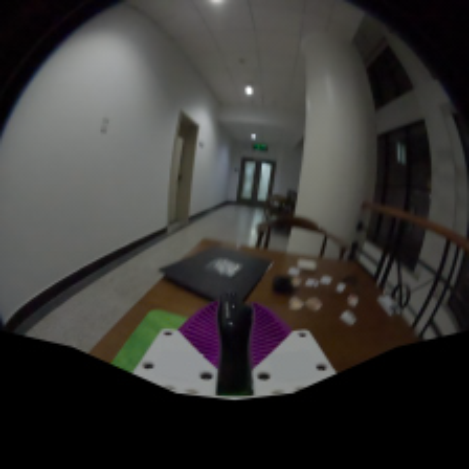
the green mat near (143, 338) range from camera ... 23.7 centimeters
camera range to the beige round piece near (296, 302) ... 40.4 centimeters
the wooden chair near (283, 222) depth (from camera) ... 135.4 centimeters
